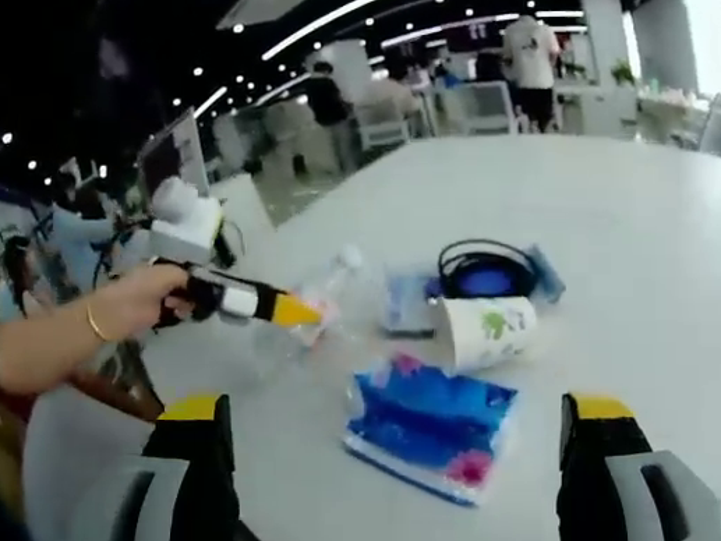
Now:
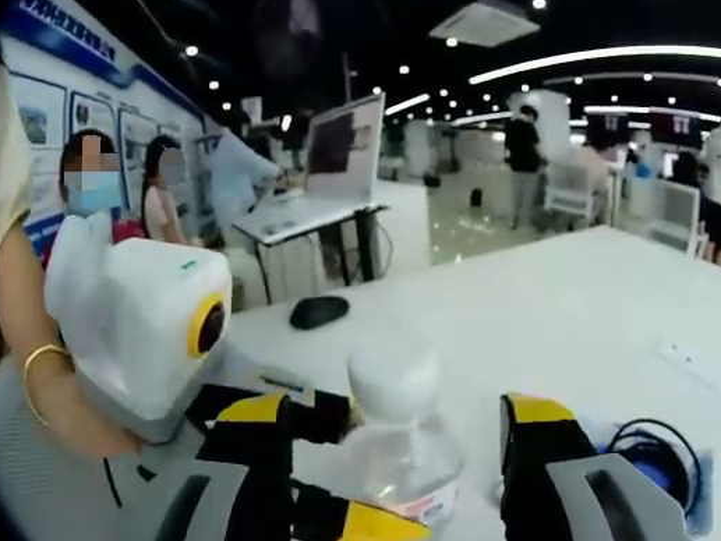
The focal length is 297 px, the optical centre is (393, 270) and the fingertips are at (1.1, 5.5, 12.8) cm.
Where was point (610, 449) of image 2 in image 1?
[442, 277]
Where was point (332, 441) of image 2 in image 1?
[268, 318]
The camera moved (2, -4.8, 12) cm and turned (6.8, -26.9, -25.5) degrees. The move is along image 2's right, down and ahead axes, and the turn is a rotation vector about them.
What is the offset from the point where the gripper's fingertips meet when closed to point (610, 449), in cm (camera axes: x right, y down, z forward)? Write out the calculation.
Match in image 1: (442, 277)
Lens distortion: too large to triangulate
Depth by eye ≈ 16.3 cm
Right of the camera ≈ 18.2 cm
Down from the camera ≈ 15.1 cm
Offset = (right, down, depth) - fingertips = (18.2, 15.1, 16.3) - (1.1, 5.5, 12.8) = (17.1, 9.6, 3.5) cm
Is that point where the fingertips would close? no
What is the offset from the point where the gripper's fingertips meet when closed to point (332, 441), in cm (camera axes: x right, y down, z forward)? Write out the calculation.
Match in image 1: (268, 318)
Lens distortion: too large to triangulate
Depth by eye ≈ 14.7 cm
Right of the camera ≈ -3.5 cm
Down from the camera ≈ 9.8 cm
Offset = (right, down, depth) - fingertips = (-3.5, 9.8, 14.7) - (1.1, 5.5, 12.8) = (-4.6, 4.3, 1.9) cm
Is that point where the fingertips would close? no
